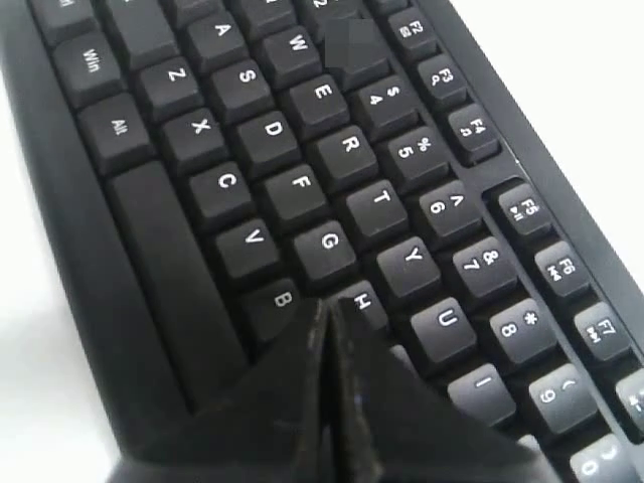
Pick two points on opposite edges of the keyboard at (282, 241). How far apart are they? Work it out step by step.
Physical size ≈ 15.8 cm
Edge pixels: (51, 241), (607, 241)
Size in pixels = 607 - 51 = 556 px
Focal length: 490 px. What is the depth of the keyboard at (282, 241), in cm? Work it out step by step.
Distance = focal length · physical size / size in pixels = 490 · 15.8 / 556 = 13.9 cm
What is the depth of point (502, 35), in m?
0.18
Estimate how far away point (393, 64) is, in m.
0.16
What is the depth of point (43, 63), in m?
0.15
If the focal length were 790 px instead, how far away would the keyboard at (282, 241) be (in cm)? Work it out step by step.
Distance = focal length · physical size / size in pixels = 790 · 15.8 / 556 = 22.4 cm
